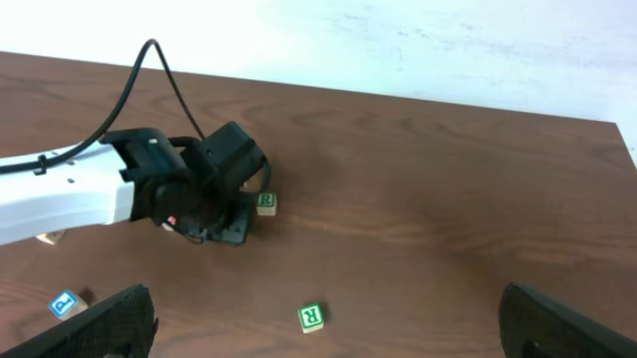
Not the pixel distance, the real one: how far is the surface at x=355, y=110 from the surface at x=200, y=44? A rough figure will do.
Approx. 37 centimetres

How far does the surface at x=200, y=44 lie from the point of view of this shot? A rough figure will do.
Approx. 78 centimetres

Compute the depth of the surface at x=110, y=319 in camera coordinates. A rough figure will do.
Approx. 8 centimetres

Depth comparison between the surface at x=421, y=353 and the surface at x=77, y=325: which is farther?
The surface at x=421, y=353

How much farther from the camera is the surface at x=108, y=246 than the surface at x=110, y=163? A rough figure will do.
Approx. 28 centimetres

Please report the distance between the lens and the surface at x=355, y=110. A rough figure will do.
Approx. 77 centimetres

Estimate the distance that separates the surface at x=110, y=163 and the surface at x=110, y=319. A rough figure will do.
Approx. 27 centimetres

